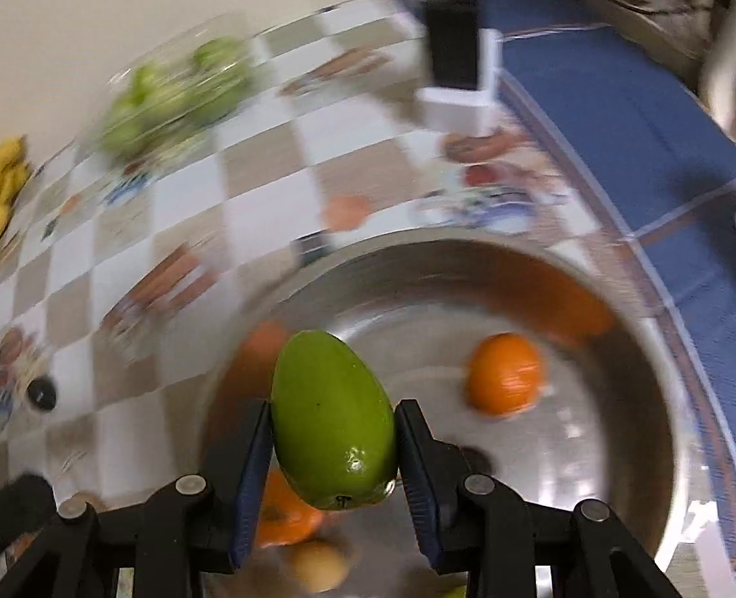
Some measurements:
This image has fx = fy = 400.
<question>Is the spot at column 392, row 438 nearer to the point the photo was taken from than the spot at column 437, row 156?</question>
<answer>yes</answer>
<question>Compute the norm of the vector from the spot at column 623, row 103 to the spot at column 17, row 416. I need it in m. Roughly is fine.</question>
<answer>0.58</answer>
<question>What's the distance from my viewpoint to the spot at column 284, row 76? I need it in m. Roughly is fine.</question>
<answer>0.33</answer>
